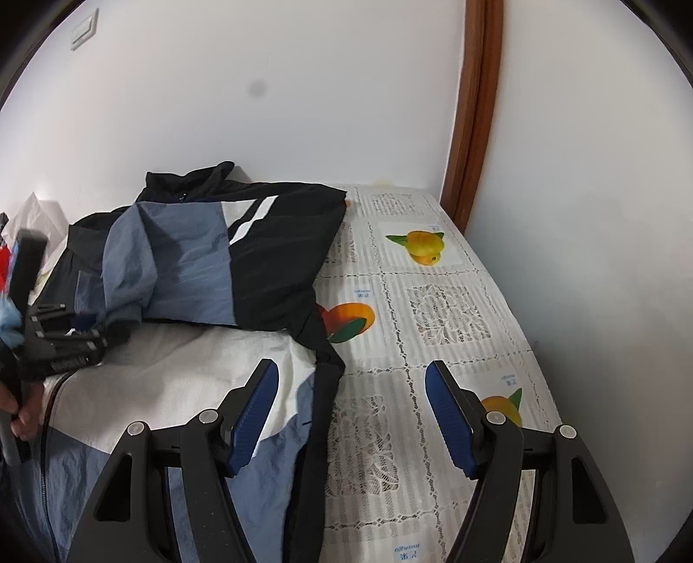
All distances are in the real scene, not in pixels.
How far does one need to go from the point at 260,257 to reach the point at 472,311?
0.24m

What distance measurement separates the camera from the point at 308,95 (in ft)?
1.33

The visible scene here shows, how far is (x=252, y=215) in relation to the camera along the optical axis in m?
0.36

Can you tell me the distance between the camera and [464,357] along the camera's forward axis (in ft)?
0.78

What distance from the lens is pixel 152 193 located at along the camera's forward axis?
416 millimetres

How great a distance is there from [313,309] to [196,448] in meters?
0.19

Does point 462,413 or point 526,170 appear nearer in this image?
point 462,413

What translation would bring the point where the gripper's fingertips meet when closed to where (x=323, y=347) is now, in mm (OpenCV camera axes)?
(-23, 9, 86)

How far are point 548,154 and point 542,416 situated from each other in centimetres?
33.9

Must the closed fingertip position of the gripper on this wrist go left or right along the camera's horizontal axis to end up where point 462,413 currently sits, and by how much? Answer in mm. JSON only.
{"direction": "right", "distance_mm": 35}

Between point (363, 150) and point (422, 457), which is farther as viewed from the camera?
point (363, 150)

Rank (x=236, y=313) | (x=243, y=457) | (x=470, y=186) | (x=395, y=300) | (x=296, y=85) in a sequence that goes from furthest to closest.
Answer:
(x=470, y=186), (x=296, y=85), (x=395, y=300), (x=236, y=313), (x=243, y=457)

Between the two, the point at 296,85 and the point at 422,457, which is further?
the point at 296,85

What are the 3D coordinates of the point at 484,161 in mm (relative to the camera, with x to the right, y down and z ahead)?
(253, -244, 416)

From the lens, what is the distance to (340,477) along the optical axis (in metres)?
0.16

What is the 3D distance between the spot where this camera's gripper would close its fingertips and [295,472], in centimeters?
8.4

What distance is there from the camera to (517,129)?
309 mm

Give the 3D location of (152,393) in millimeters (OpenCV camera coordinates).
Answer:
(-176, 90, 176)

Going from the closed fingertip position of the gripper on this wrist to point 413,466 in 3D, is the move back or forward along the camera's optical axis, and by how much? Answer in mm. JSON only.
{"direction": "forward", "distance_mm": 36}

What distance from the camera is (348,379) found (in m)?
0.22

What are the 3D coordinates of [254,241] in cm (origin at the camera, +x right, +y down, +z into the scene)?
(-11.7, -6.1, 30.9)

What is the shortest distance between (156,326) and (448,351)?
306 mm

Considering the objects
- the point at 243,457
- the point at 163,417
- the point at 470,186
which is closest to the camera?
the point at 243,457

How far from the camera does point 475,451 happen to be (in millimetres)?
61

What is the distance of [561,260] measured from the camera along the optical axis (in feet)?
0.93

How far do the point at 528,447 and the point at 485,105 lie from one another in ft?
1.68

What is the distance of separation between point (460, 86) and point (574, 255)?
1.206 feet
